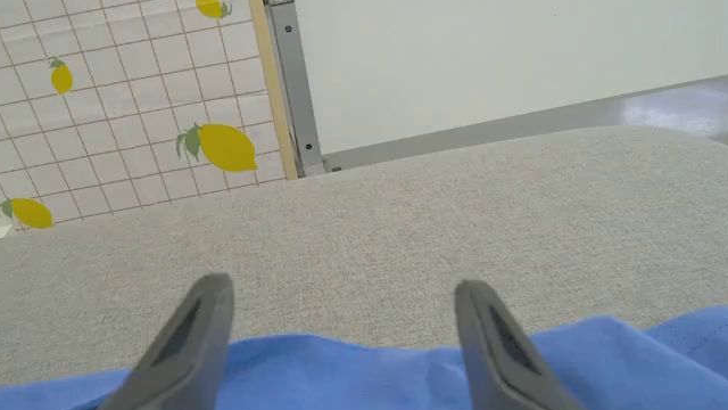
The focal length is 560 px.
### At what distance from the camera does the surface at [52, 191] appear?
About 85.4cm from the camera.

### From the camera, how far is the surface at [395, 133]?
About 112.0cm.

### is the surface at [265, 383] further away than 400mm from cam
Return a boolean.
false

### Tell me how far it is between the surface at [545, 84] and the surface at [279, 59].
52.5cm

